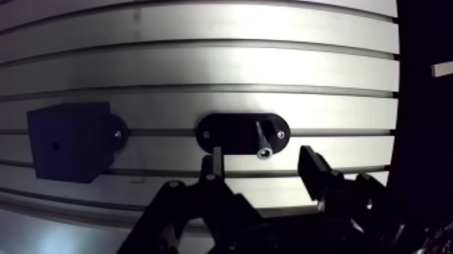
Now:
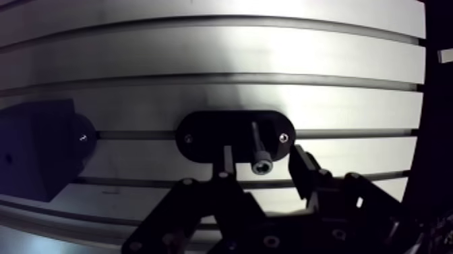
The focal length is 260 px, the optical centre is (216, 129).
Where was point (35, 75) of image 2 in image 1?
[74, 80]
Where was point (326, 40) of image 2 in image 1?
[314, 58]
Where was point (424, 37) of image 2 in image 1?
[398, 53]
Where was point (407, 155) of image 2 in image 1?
[386, 151]
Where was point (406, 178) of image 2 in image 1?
[387, 172]
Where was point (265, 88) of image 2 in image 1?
[266, 96]
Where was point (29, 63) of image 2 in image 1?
[69, 70]
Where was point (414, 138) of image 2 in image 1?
[392, 137]
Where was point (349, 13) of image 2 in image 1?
[333, 35]
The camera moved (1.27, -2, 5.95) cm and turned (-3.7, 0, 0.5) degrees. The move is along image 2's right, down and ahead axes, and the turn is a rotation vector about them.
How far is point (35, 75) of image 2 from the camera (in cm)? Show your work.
Match in image 1: (74, 80)
Lens distortion: too large to triangulate
Estimated depth ≈ 21.5 cm
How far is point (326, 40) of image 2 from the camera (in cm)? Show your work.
Match in image 1: (314, 58)
Lens distortion: too large to triangulate
Estimated depth ≈ 20.5 cm
